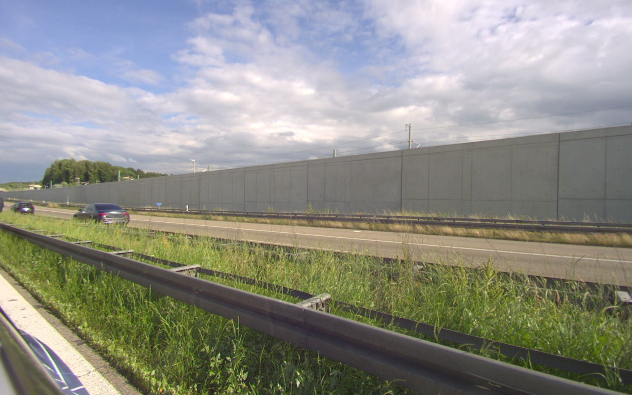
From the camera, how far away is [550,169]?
65.1 ft

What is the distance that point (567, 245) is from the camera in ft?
43.4

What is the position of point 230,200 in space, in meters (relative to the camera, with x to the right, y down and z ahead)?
(-10.08, 0.53, 40.92)

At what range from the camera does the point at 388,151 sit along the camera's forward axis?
2684 centimetres

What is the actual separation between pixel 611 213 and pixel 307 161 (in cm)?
2272

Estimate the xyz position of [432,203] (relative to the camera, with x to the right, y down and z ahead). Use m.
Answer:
(9.04, 0.50, 24.45)

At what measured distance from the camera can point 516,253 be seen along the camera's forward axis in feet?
34.9

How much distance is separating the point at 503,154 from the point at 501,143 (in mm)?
782

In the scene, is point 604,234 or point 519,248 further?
point 604,234

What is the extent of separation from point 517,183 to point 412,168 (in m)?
7.13

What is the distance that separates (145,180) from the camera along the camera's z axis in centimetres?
5696

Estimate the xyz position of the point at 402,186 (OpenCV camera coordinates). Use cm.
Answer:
(720, -77, 2605)

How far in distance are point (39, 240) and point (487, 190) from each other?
915 inches

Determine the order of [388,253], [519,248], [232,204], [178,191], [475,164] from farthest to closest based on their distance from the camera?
[178,191] > [232,204] > [475,164] > [519,248] > [388,253]

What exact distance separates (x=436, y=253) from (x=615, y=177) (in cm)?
1500

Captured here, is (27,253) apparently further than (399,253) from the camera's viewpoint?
No

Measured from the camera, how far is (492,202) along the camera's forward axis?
21.8 metres

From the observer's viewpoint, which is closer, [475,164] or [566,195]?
[566,195]

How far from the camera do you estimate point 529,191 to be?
20.5 m

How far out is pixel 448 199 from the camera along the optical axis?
2371cm

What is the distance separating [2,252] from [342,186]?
78.8 ft

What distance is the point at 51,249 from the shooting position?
6.75 meters

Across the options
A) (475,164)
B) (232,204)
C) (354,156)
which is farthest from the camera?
(232,204)
